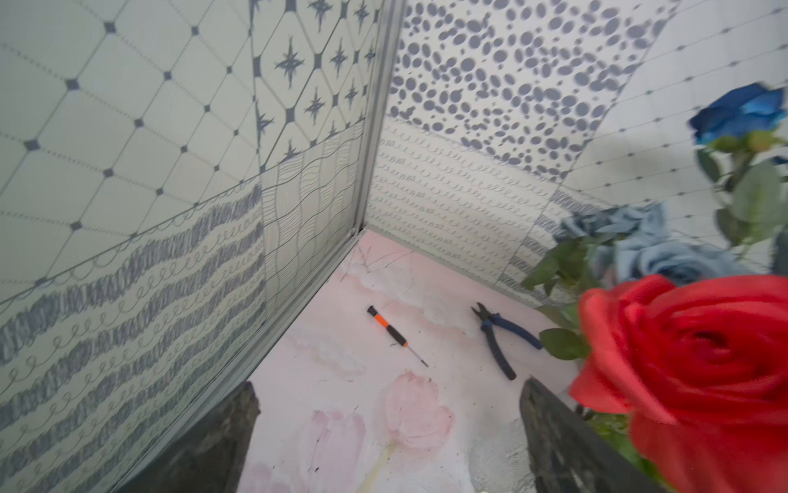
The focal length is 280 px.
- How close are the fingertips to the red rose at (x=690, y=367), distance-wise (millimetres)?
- The red rose at (x=690, y=367) is 115 mm away.
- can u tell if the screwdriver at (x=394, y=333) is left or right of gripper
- Confirmed: right.
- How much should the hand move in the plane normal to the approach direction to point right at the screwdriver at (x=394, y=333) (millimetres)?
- Go 11 mm to the right and 284 mm down.
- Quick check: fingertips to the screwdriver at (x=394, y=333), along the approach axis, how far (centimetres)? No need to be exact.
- About 32 cm.
